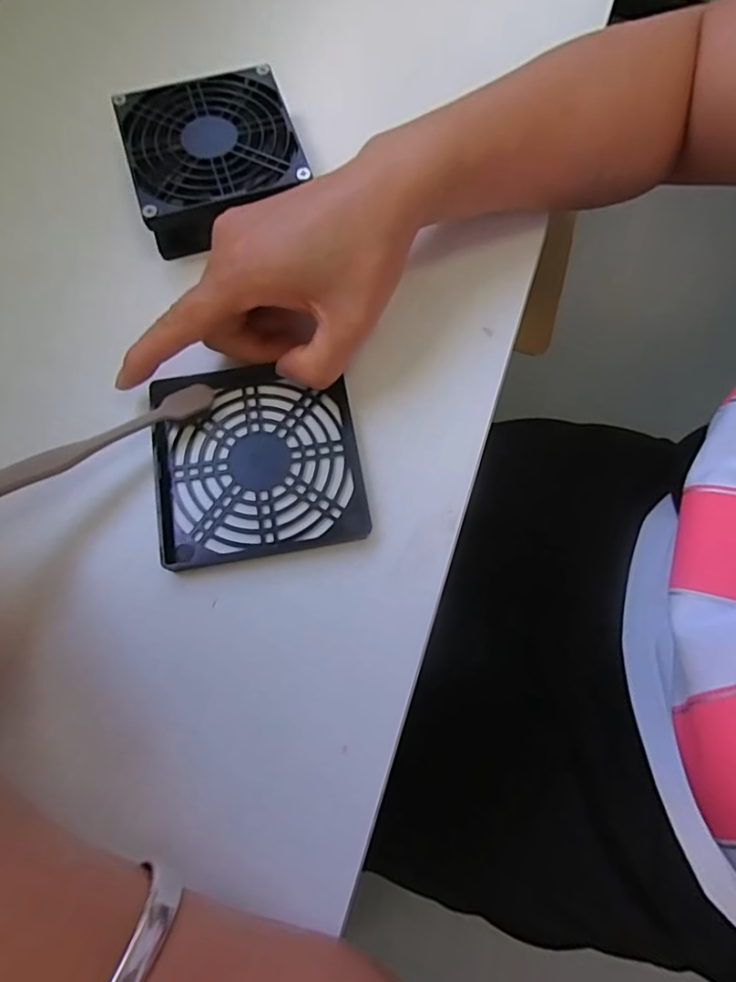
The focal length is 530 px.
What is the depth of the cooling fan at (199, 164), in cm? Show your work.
Endpoints: (133, 185), (299, 141)
Real size ≈ 9.7 cm
Apparent size = √((299 − 133)² + (185 − 141)²) = 172 px
Distance from the camera = focal length × real size / apparent size = 530 × 9.7 / 172 = 29.9 cm
